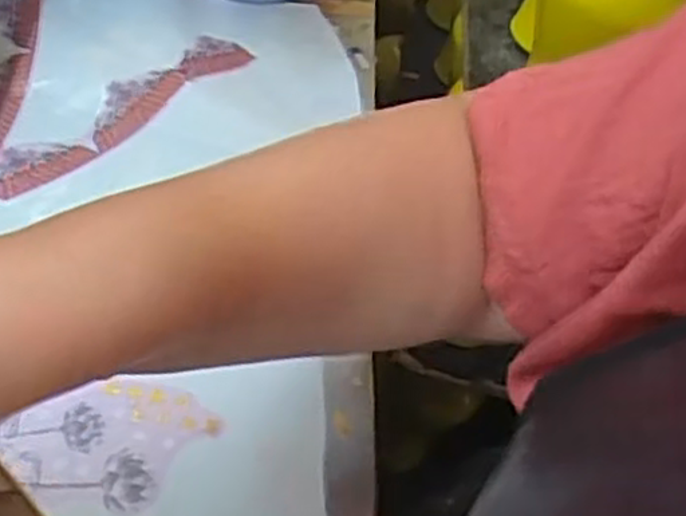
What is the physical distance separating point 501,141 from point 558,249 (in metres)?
0.044

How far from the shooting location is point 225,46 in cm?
60.5

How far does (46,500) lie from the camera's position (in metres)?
0.389

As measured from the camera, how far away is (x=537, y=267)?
0.330m

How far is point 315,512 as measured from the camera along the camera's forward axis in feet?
1.369

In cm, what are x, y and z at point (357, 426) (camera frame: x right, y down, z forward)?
(0.5, 7.8, 45.1)

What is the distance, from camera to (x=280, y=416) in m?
0.438

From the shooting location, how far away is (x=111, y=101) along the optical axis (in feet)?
1.785

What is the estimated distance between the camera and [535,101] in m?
0.330

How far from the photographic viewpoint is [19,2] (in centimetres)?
58.8

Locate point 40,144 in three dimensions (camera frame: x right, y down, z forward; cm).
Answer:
(-17.6, -6.6, 51.8)

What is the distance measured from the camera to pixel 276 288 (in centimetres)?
29.0

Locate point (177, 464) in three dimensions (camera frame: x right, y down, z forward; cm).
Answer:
(-7.5, 9.1, 41.5)

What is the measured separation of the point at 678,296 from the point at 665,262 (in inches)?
0.64
